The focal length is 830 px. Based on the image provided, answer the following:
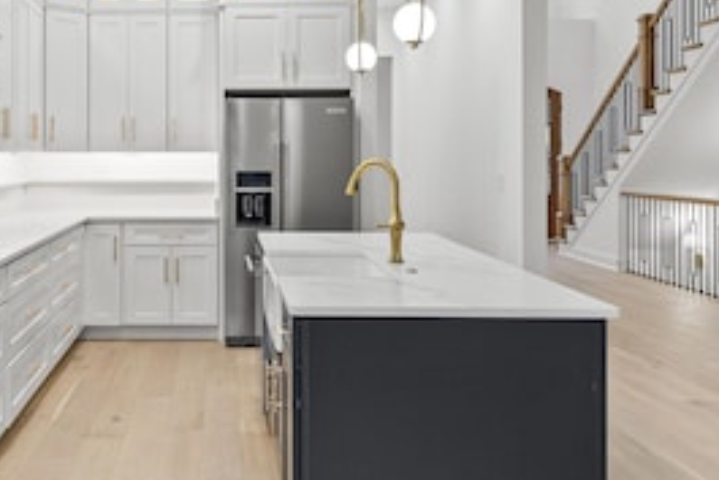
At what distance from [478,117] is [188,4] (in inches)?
105

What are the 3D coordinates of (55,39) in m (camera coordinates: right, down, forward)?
(-2.27, -1.50, 5.85)

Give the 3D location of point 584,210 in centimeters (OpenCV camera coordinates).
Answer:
(258, -40, 1064)

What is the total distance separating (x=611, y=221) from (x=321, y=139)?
17.2 ft

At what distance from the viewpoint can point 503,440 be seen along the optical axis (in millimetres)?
2703

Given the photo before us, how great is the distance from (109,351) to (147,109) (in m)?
1.83

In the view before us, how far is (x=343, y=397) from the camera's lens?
264 centimetres

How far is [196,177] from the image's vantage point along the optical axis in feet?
21.4

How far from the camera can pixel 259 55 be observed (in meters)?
5.94

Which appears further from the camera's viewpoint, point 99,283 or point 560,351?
point 99,283

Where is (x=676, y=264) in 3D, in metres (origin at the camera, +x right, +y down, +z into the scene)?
(2.98, 0.19, 8.91)

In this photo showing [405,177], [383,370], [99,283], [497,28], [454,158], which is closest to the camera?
[383,370]

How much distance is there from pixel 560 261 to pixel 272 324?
736 centimetres

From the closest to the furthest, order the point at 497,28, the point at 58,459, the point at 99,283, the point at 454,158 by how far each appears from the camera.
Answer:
the point at 58,459 → the point at 99,283 → the point at 497,28 → the point at 454,158

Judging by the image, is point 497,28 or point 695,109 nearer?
point 497,28

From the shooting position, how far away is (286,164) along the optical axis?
5.81 meters

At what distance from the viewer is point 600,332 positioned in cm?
274

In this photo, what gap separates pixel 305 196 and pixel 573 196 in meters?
6.17

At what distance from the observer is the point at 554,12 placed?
41.0 ft

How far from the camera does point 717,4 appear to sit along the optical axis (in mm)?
7809

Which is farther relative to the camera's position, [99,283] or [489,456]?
[99,283]

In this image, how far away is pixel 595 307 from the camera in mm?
2631

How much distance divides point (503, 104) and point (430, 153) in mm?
2428
